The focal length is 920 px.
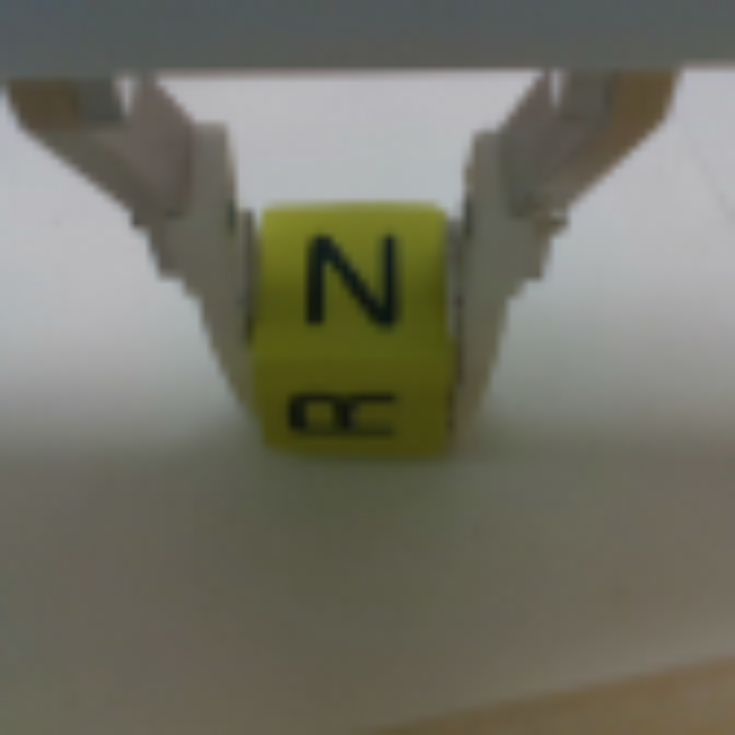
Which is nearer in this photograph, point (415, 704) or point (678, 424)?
point (415, 704)

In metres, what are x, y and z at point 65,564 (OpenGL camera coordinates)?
(-0.059, -0.037, -0.175)

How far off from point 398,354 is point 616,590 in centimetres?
6.1

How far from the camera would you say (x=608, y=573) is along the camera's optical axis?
17.6 centimetres

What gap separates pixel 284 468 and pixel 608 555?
0.066 m

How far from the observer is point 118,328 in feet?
0.668

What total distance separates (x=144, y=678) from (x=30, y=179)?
127mm

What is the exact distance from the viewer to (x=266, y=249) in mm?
173

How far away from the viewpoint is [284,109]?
0.780 feet

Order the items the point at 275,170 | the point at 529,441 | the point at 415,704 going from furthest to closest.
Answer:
1. the point at 275,170
2. the point at 529,441
3. the point at 415,704

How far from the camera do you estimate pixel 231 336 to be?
6.63 inches

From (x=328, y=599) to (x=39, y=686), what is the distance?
2.06 inches

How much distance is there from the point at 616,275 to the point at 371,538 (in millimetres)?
86

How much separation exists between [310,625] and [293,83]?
0.143m

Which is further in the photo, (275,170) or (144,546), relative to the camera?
(275,170)

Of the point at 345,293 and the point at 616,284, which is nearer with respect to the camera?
the point at 345,293

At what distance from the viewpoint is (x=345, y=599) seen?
17.2cm

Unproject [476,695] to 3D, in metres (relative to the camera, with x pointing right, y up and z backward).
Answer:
(0.018, -0.058, -0.163)

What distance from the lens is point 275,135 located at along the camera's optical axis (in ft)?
0.766

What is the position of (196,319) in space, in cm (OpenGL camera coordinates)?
(-4.0, 1.1, -20.5)

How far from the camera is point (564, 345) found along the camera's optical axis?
203 millimetres

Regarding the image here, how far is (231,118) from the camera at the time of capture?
0.776 ft

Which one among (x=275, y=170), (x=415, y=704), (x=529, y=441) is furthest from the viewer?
(x=275, y=170)
